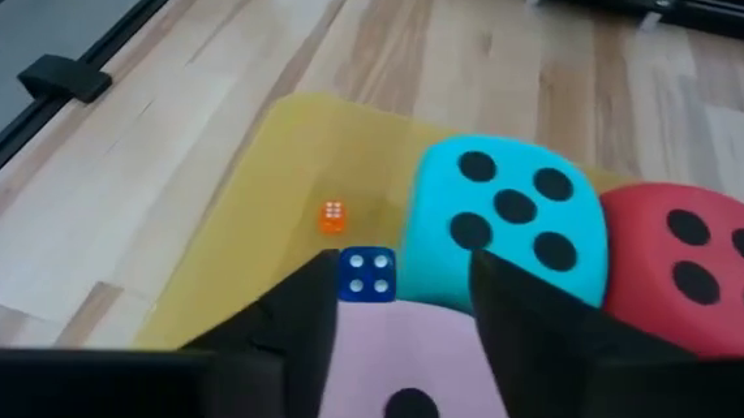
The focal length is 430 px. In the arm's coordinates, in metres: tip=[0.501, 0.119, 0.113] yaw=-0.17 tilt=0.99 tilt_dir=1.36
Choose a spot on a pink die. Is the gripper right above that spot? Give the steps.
Pink die: pixel (396, 367)
Spot straight below the gripper: (389, 319)
Error right in the image ≈ 0.002 m
Error up in the image ≈ -0.016 m
Image right, in the arm's axes = (cos(yaw), sin(yaw)) = (cos(-0.17), sin(-0.17)) = (0.986, -0.169)
Image up, in the arm's axes = (-sin(yaw), cos(yaw)) = (0.169, 0.986)
Move = error right × image right + error up × image up = 0.002 × (0.986, -0.169) + (-0.016) × (0.169, 0.986) = (-0.001, -0.016) m
Goal = tip + move = (0.501, 0.119) + (-0.001, -0.016) = (0.500, 0.103) m
Length of the move = √((-0.001)² + (-0.016)²) = 0.016 m
Lined up (within 0.02 m)? 0.016 < 0.02, so yes
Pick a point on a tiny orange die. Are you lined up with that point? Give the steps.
Tiny orange die: pixel (332, 218)
Spot straight below the gripper: (389, 319)
Error right in the image ≈ -0.023 m
Error up in the image ≈ 0.080 m
Image right, in the arm's axes = (cos(yaw), sin(yaw)) = (cos(-0.17), sin(-0.17)) = (0.986, -0.169)
Image up, in the arm's axes = (-sin(yaw), cos(yaw)) = (0.169, 0.986)
Move = error right × image right + error up × image up = -0.023 × (0.986, -0.169) + 0.080 × (0.169, 0.986) = (-0.009, 0.083) m
Goal = tip + move = (0.501, 0.119) + (-0.009, 0.083) = (0.492, 0.202) m
Length of the move = √((-0.009)² + 0.083²) = 0.083 m
Lined up (within 0.02 m)? 0.083 ≥ 0.02, so no
